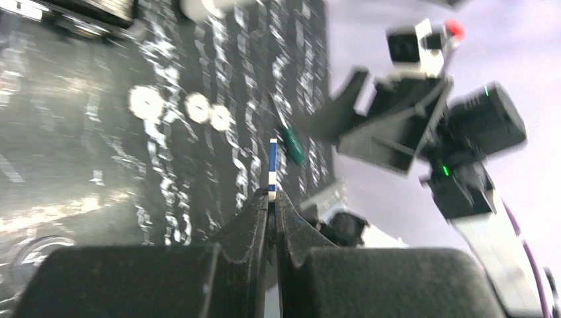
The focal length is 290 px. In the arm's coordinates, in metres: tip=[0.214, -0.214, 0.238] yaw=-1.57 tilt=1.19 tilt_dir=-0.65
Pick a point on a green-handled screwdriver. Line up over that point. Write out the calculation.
Green-handled screwdriver: at (295, 150)
Going straight down, the gripper lands at: (78, 173)
Error right in the image ≈ 0.380 m
Error up in the image ≈ 0.020 m
Image right, in the arm's axes = (cos(yaw), sin(yaw)) = (cos(-1.57), sin(-1.57)) = (0.001, -1.000)
Image up, in the arm's axes = (-sin(yaw), cos(yaw)) = (1.000, 0.001)
Move = error right · image right + error up · image up = 0.380 · (0.001, -1.000) + 0.020 · (1.000, 0.001) = (0.020, -0.380) m
Goal = tip + move = (0.214, -0.214) + (0.020, -0.380) = (0.234, -0.594) m
Length of the move = √(0.020² + (-0.380)²) = 0.381 m
Lined up before the move (within 0.02 m)? 0.381 ≥ 0.02, so no
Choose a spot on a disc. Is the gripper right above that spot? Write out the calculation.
Disc: at (197, 106)
Going straight down, the gripper lands at: (78, 173)
Error right in the image ≈ 0.146 m
Error up in the image ≈ 0.081 m
Image right, in the arm's axes = (cos(yaw), sin(yaw)) = (cos(-1.57), sin(-1.57)) = (0.001, -1.000)
Image up, in the arm's axes = (-sin(yaw), cos(yaw)) = (1.000, 0.001)
Move = error right · image right + error up · image up = 0.146 · (0.001, -1.000) + 0.081 · (1.000, 0.001) = (0.081, -0.146) m
Goal = tip + move = (0.214, -0.214) + (0.081, -0.146) = (0.295, -0.360) m
Length of the move = √(0.081² + (-0.146)²) = 0.167 m
Lined up (within 0.02 m)? 0.167 ≥ 0.02, so no
